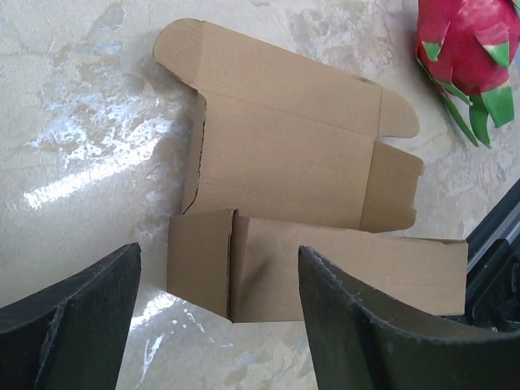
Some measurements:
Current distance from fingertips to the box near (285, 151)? 150 mm
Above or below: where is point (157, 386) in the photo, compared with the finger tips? below
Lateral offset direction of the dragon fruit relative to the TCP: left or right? right
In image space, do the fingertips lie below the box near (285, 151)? yes
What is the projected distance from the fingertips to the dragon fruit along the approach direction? 256 mm
